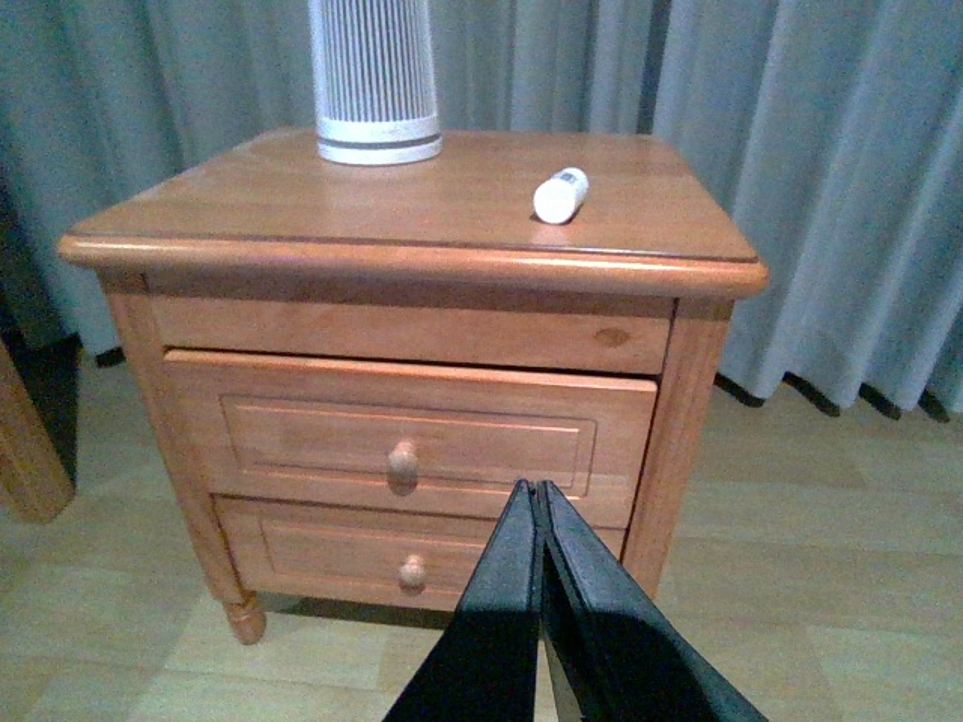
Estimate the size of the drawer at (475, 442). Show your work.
Real size ≈ 38.0 cm
Edges: (187, 422), (641, 454)
Size in pixels = sqrt((641 - 187)^2 + (454 - 422)^2) = 455 px
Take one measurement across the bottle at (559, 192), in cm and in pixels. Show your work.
Real size ≈ 2.9 cm
Edges: (547, 181), (576, 209)
Size in pixels = sqrt((576 - 547)^2 + (209 - 181)^2) = 40 px
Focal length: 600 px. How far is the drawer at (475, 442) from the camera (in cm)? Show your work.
Distance from the camera = focal length * real size / size in pixels = 600 * 38.0 / 455 = 50.1 cm
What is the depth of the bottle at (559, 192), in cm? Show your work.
Distance from the camera = focal length * real size / size in pixels = 600 * 2.9 / 40 = 43.5 cm
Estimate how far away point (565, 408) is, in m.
0.46
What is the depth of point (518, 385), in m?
0.45
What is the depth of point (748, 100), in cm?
82.7
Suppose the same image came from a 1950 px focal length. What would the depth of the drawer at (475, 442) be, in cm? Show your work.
Distance from the camera = focal length * real size / size in pixels = 1950 * 38.0 / 455 = 162.9 cm
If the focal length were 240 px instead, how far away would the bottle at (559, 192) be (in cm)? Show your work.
Distance from the camera = focal length * real size / size in pixels = 240 * 2.9 / 40 = 17.4 cm
